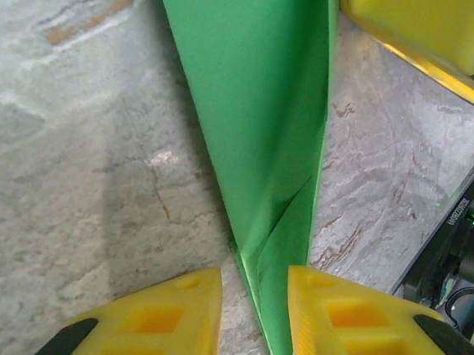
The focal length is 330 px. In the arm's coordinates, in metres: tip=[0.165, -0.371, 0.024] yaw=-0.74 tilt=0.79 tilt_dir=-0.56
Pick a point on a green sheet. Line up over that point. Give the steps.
Green sheet: pixel (254, 22)
Going straight down, the gripper lands at: (235, 272)
Gap right in the picture ≈ 0.002 m
Gap up in the picture ≈ 0.069 m
Picture right, in the arm's axes = (cos(yaw), sin(yaw)) = (cos(-0.74), sin(-0.74)) = (0.738, -0.674)
Picture up, in the arm's axes = (-sin(yaw), cos(yaw)) = (0.674, 0.738)
Move = gap right * picture right + gap up * picture up = 0.002 * (0.738, -0.674) + 0.069 * (0.674, 0.738) = (0.048, 0.050) m
Goal = tip + move = (0.165, -0.371) + (0.048, 0.050) = (0.213, -0.321) m
Distance to move = sqrt(0.048^2 + 0.050^2) = 0.069 m
Lined up already (within 0.02 m)? 0.069 >= 0.02, so no
